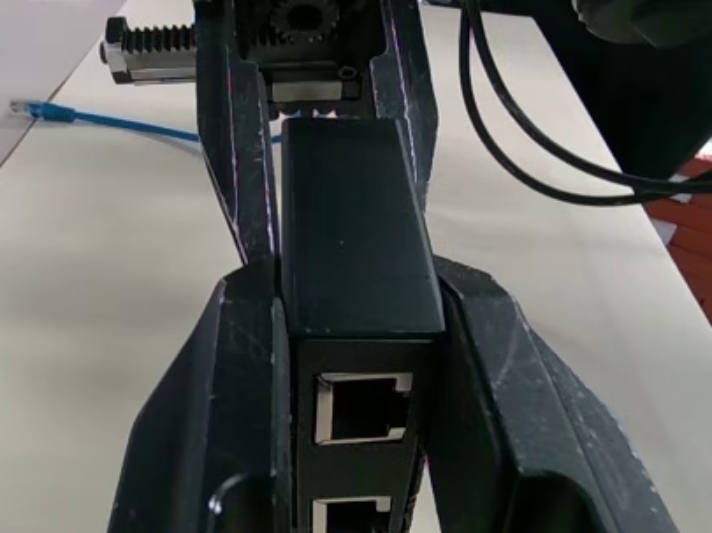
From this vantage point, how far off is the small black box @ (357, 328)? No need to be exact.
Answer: Looking through the camera, the small black box @ (357, 328) is about 3in away.
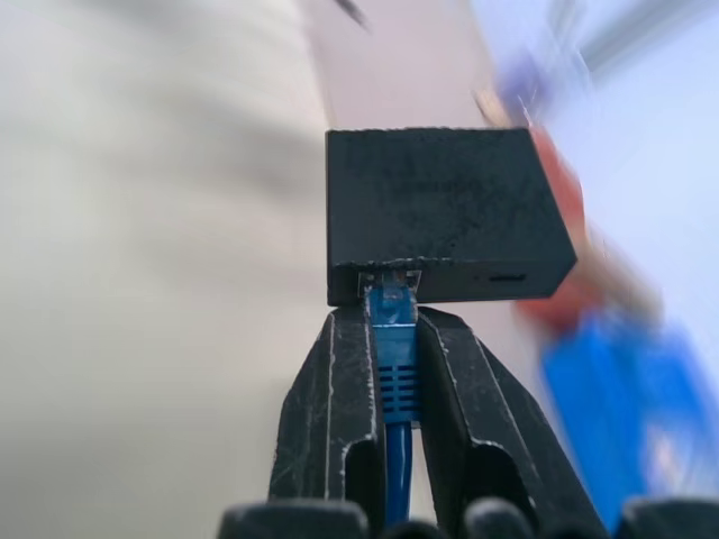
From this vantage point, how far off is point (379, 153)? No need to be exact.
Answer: Looking through the camera, point (379, 153) is about 4in away.
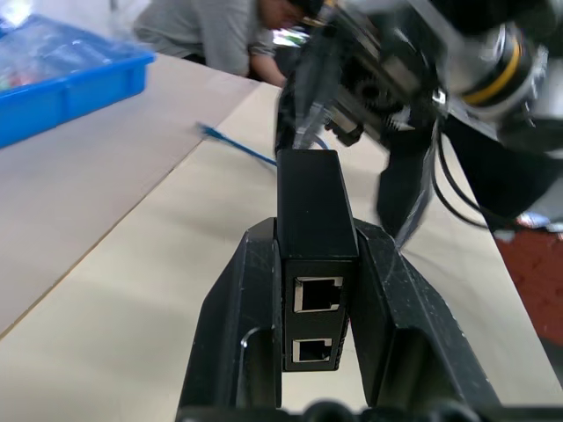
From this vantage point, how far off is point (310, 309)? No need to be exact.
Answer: Looking through the camera, point (310, 309) is about 3in away.
